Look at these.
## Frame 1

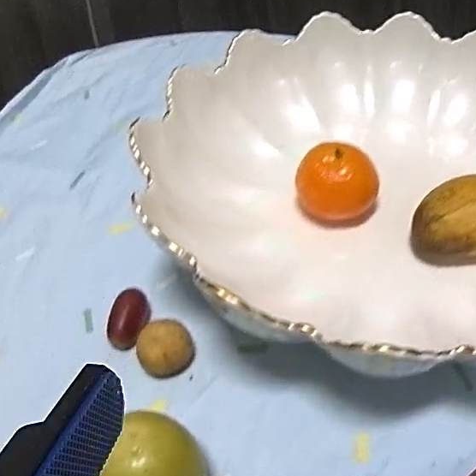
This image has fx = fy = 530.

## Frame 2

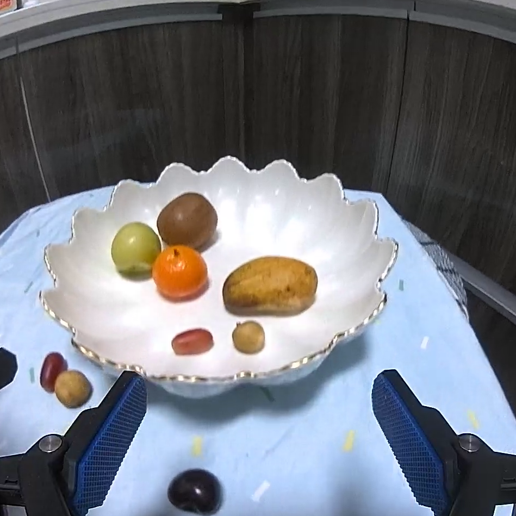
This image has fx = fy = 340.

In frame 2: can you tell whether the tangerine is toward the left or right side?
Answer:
left
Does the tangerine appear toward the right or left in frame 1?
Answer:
right
